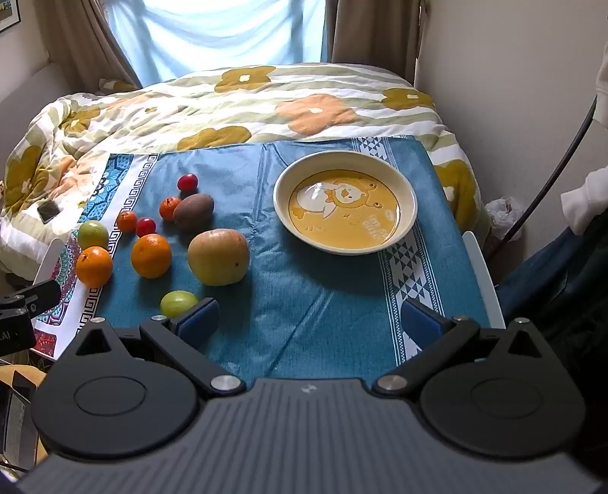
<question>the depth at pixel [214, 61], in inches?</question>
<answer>55.5</answer>
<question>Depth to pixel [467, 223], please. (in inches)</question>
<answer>26.7</answer>
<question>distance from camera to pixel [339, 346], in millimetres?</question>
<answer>285</answer>
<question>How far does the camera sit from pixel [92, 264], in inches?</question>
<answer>11.8</answer>
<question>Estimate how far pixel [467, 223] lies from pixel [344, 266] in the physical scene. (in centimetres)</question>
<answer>51.3</answer>
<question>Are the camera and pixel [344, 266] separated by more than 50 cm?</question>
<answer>nope</answer>
